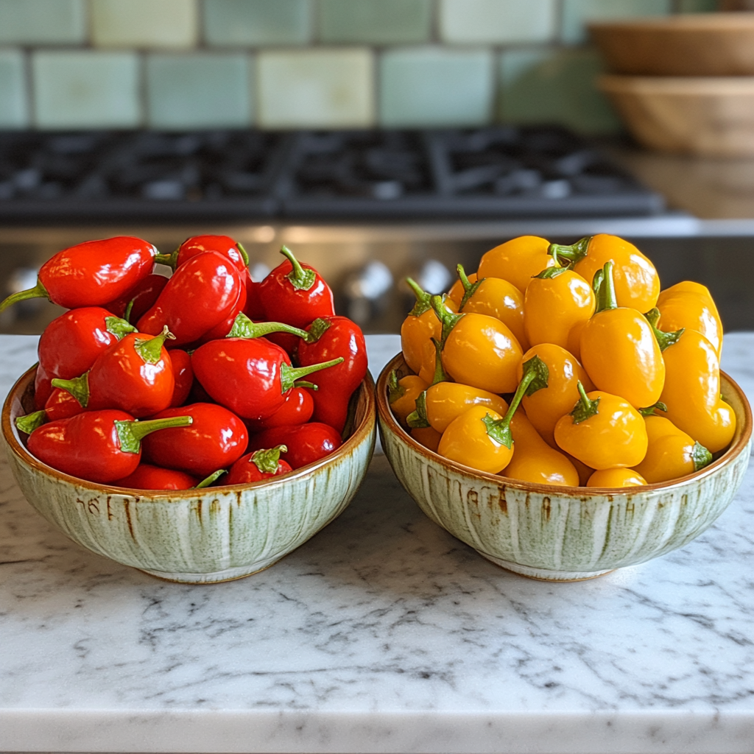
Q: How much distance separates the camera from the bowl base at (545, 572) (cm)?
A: About 61.7 cm.
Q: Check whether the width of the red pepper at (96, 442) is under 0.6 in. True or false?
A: False
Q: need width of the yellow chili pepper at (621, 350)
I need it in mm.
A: It measures about 32 mm.
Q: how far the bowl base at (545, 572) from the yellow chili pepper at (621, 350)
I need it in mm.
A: Roughly 104 mm in a straight line.
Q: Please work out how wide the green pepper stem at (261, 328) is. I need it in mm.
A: Best guess: 7 mm.
